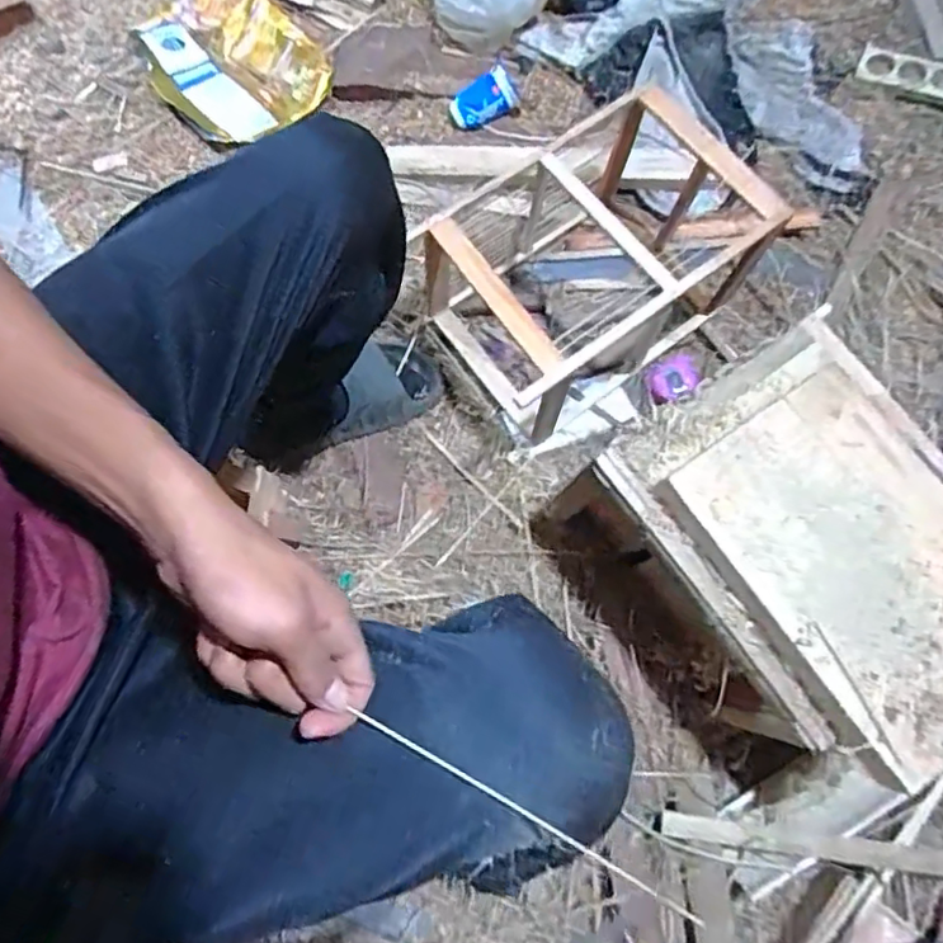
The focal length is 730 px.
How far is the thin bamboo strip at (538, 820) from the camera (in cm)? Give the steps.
Edges: (345, 707), (699, 921)
True span ≈ 19.8 cm
Span in pixels = sqrt((699 - 345)^2 + (921 - 707)^2) = 414 px
Distance = focal length * true span / span in pixels = 730 * 19.8 / 414 = 34.9 cm
